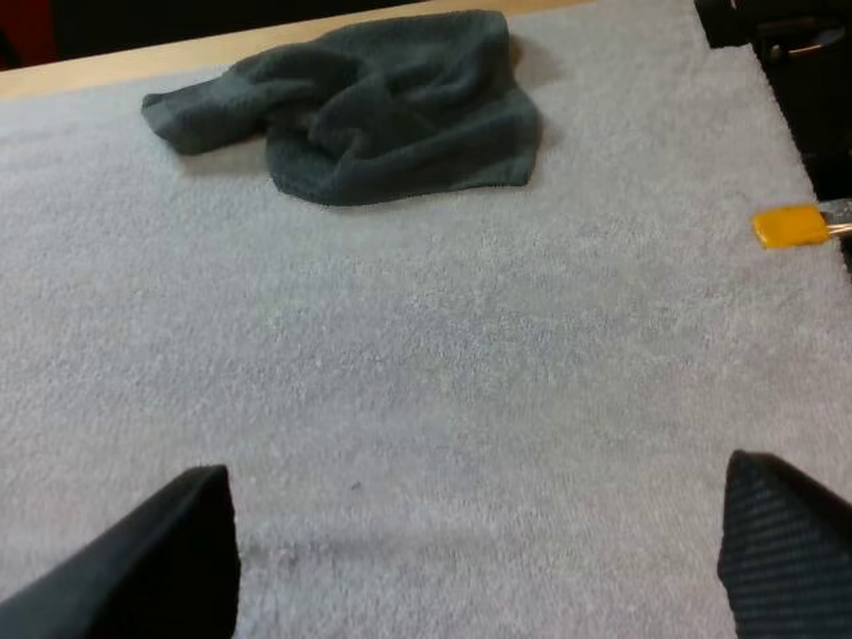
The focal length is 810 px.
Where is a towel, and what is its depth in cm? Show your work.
Location: (386, 109)
Edges: (163, 137), (524, 93)
Size in pixels = √((524 − 163)² + (137 − 93)²) = 364 px
True size ≈ 23.8 cm
Distance = focal length × true size / size in pixels = 810 × 23.8 / 364 = 53.0 cm
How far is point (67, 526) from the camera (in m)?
0.39
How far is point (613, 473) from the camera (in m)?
0.36
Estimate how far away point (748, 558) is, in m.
0.10
